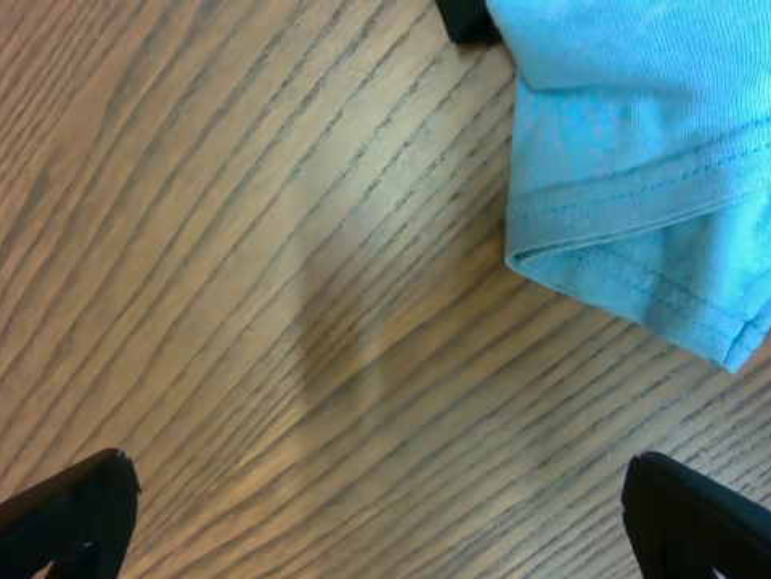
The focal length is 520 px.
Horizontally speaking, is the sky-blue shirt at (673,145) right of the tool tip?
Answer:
Yep
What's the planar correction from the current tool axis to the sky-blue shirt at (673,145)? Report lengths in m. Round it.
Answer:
0.07 meters to the right and 0.05 meters up
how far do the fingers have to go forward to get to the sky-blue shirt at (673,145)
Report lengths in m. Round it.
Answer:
0.06 meters
